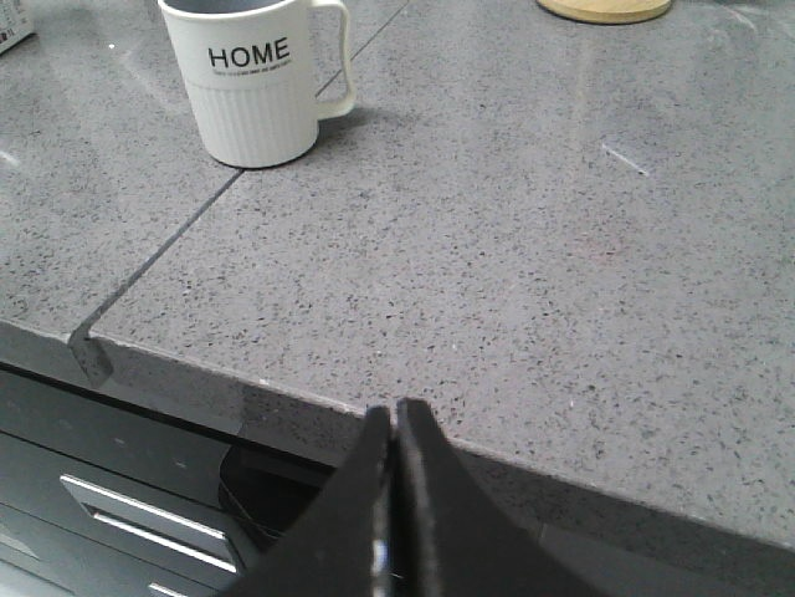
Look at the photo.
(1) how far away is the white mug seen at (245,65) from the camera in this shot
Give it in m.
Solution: 0.341
